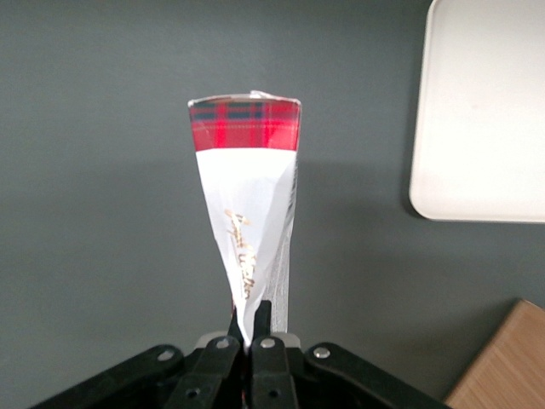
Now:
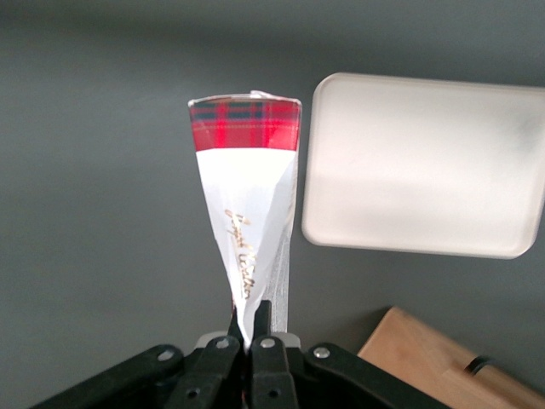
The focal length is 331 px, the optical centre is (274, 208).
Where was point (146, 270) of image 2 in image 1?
[208, 260]
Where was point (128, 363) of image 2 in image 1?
on the gripper
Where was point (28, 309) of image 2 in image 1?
[64, 314]
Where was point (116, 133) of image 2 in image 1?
[162, 82]
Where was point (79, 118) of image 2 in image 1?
[114, 64]
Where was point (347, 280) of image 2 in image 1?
[469, 262]
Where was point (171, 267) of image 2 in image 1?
hidden
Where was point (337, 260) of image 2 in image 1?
[456, 236]
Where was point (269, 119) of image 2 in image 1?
moved
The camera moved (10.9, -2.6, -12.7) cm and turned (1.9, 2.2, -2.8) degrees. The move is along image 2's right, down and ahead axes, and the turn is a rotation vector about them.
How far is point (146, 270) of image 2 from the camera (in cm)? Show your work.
In image 1: (208, 260)
Lens distortion: small
With the camera's turn undone = (208, 260) rotated by (-1.9, -2.2, 2.8) degrees = (191, 268)
Parallax in x = 191 - 146 = 45 px
Pixels from centre = 191 - 274 = -83 px
Depth = (focal length · move right - pixels from centre · move ahead) / parallax = (331 · 10.9 - (-83) · (-12.7)) / 45 = (3607.9 - 1054.1) / 45 = 2553.8 / 45 = 56.8 cm
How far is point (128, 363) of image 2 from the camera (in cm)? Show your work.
In image 1: it moves with the camera, so can't triangulate
Depth by eye ≈ 10.5 cm
